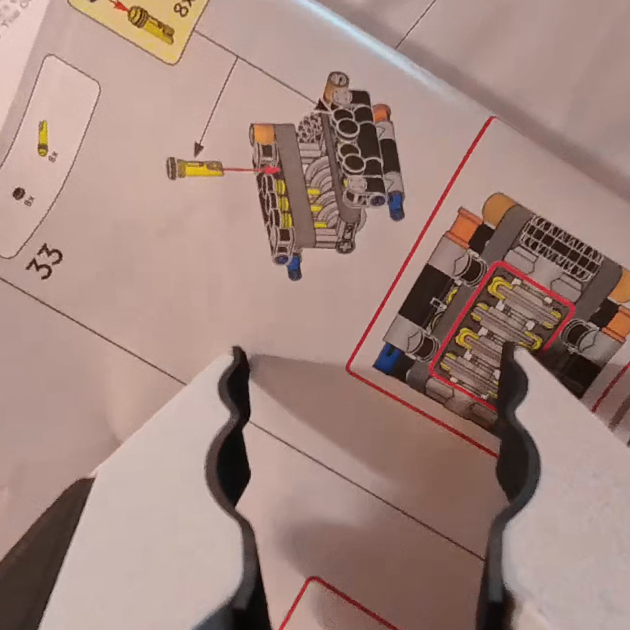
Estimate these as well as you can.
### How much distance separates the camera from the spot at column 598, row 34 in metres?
0.173

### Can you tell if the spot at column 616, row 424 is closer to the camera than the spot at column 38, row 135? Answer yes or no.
yes

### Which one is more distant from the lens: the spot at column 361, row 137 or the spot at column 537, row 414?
spot at column 361, row 137

